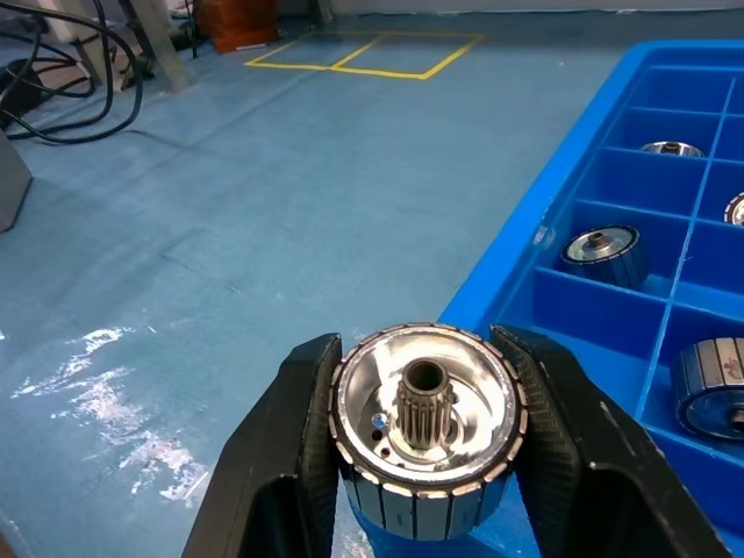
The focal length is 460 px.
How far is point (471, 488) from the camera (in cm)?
7.1
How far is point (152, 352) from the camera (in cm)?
28.5
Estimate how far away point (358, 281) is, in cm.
30.5
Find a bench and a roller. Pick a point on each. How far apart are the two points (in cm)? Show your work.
Bench: at (234, 257), depth ≈ 34.6 cm
Roller: at (427, 429), depth ≈ 7.6 cm
Gap in the image plane ≈ 12.2 cm
Depth gap = 34.6 − 7.6 = 27.0 cm
Distance = √(gap in the image plane² + depth gap²) = √(12.2² + 27.0²) = 29.6 cm
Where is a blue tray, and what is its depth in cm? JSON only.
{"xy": [605, 302], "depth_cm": 19.2}
